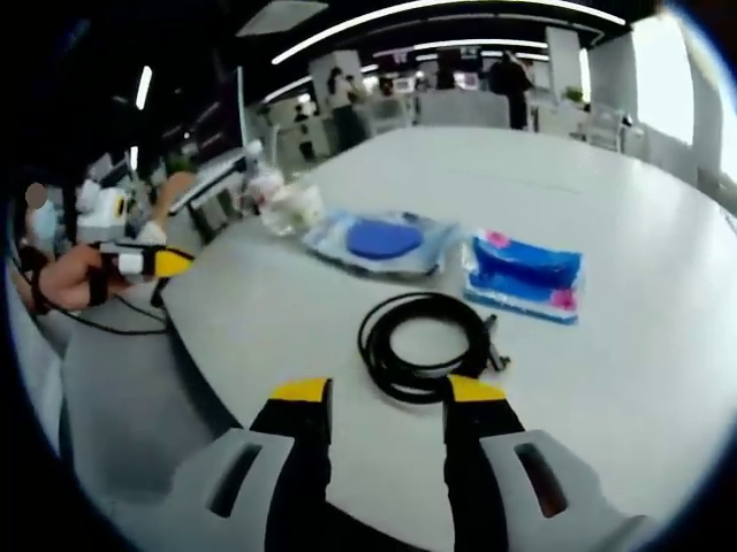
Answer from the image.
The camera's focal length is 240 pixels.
(1) what depth is the disc bag at pixel x=380, y=242 at
A. 0.32 m
B. 0.64 m
C. 0.16 m
Solution: A. 0.32 m
(2) Where along the depth axis is the blue packet at pixel x=524, y=274, counting from the camera?
A. 0.22 m
B. 1.05 m
C. 2.30 m
D. 0.48 m
Solution: A. 0.22 m
(3) What depth does the camera see the surface at x=290, y=107 at?
A. 3.40 m
B. 6.25 m
Solution: A. 3.40 m
(4) Measure the blue packet at pixel x=524, y=274 to the disc bag at pixel x=380, y=242, straight line.
A. 0.37 m
B. 0.18 m
Solution: B. 0.18 m
(5) Figure out whether the surface at x=189, y=363 or the surface at x=342, y=401 is nearer the camera.
A. the surface at x=189, y=363
B. the surface at x=342, y=401
Solution: B. the surface at x=342, y=401
